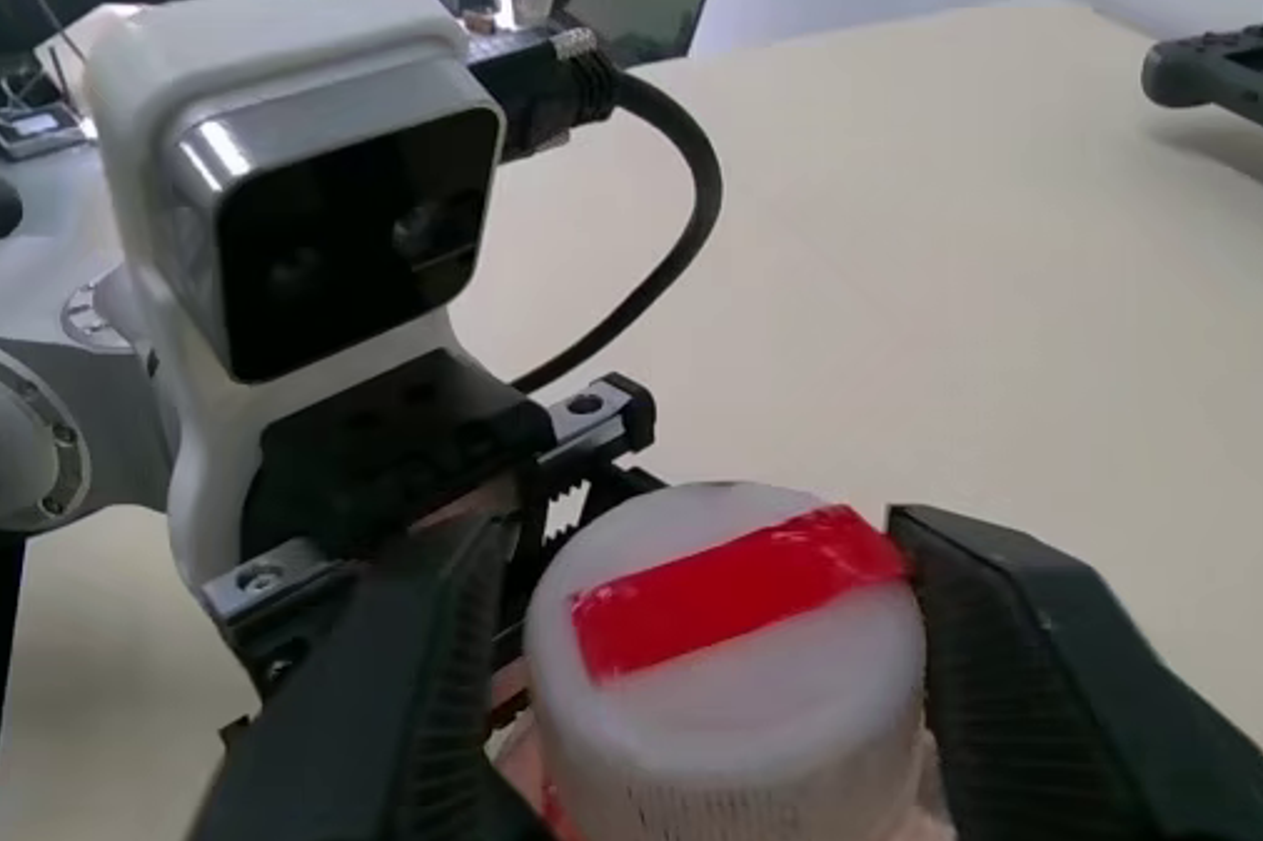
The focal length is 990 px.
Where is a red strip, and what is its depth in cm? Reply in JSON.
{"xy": [657, 615], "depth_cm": 9.6}
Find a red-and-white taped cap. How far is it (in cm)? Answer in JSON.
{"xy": [725, 635], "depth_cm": 9.4}
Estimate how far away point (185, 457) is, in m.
0.16
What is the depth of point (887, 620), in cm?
9.3
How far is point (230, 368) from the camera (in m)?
0.13
